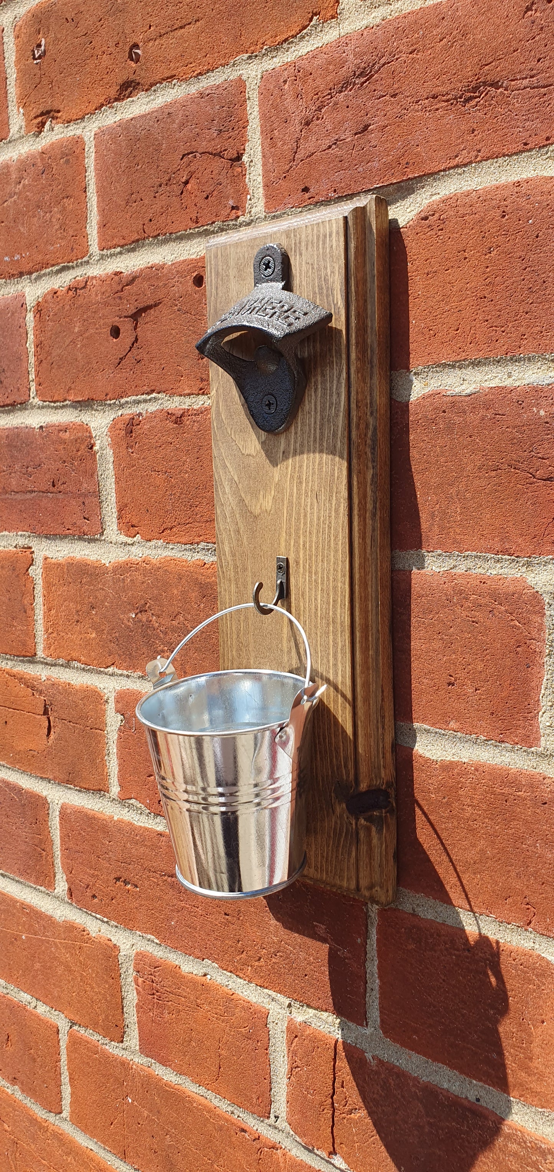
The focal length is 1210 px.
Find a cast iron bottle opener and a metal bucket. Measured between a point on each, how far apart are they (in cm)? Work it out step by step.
Cast iron bottle opener: pixel (277, 342), depth ≈ 49.4 cm
Metal bucket: pixel (233, 771), depth ≈ 48.0 cm
Gap across the image ≈ 17.4 cm
Depth gap = 49.4 - 48.0 = 1.4 cm
Distance = √(gap across the image² + depth gap²) = √(17.4² + 1.4²) = 17.5 cm
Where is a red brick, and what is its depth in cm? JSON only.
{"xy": [217, 932], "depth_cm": 62.7}
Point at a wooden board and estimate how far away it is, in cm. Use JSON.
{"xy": [318, 526], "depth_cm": 52.5}
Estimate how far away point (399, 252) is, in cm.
51.4
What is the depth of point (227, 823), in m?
0.492
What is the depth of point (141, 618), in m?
0.645
